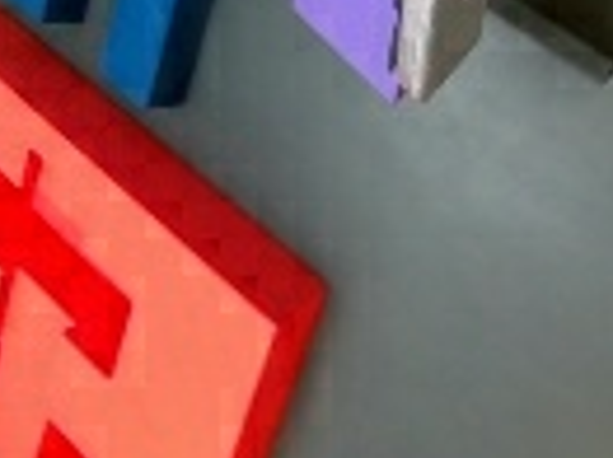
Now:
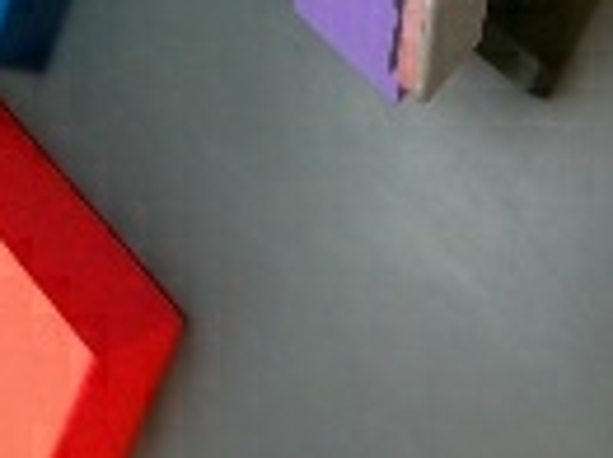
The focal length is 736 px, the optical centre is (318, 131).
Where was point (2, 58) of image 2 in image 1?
[157, 100]
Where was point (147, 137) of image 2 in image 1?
[280, 145]
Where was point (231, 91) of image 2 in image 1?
[349, 99]
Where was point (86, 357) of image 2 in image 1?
[269, 324]
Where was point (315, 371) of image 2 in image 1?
[439, 312]
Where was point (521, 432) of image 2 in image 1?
[609, 336]
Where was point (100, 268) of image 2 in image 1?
[259, 256]
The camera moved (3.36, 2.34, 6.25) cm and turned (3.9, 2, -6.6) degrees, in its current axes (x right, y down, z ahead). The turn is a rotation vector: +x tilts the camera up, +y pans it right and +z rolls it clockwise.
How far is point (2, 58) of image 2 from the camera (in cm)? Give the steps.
In image 1: (157, 100)
Lens distortion: small, but non-square pixels can throw off triangulation
Estimated depth: about 27.7 cm
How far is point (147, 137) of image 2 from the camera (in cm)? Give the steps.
In image 1: (280, 145)
Lens distortion: small
With the camera's turn undone = (280, 145) rotated by (-3.9, -2, 6.6) degrees = (250, 189)
Parallax in x = 250 - 147 = 103 px
Pixels from centre = 250 - 318 = -68 px
Depth = (focal length * move right - pixels from centre * move ahead) / parallax = (736 * 3.36 - (-68) * 6.25) / 103 = (2472.96 - (-425)) / 103 = 2897.96 / 103 = 28.1 cm
